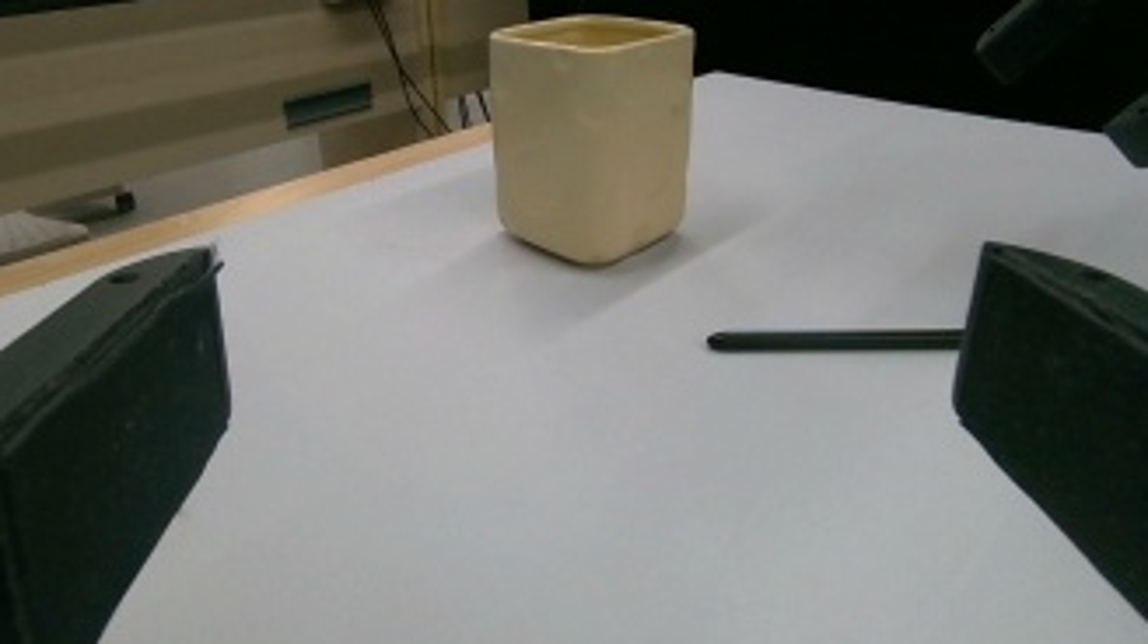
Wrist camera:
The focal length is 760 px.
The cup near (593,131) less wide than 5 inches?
Yes
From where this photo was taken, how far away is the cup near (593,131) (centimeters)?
About 34.2 centimeters
